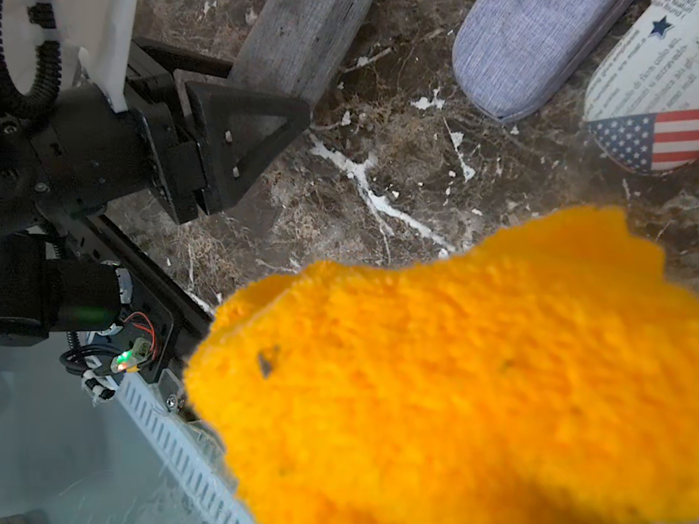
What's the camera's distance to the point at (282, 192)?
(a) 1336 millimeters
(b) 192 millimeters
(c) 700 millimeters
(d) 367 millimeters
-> (d) 367 millimeters
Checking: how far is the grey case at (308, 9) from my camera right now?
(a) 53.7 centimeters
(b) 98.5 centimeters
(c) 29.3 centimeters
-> (c) 29.3 centimeters
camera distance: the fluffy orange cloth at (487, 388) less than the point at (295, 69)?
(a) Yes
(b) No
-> (a) Yes
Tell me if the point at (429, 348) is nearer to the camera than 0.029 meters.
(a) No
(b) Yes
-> (a) No
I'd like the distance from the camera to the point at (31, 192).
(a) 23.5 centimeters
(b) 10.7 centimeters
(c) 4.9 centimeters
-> (a) 23.5 centimeters
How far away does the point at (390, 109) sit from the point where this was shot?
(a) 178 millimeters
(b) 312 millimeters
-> (b) 312 millimeters
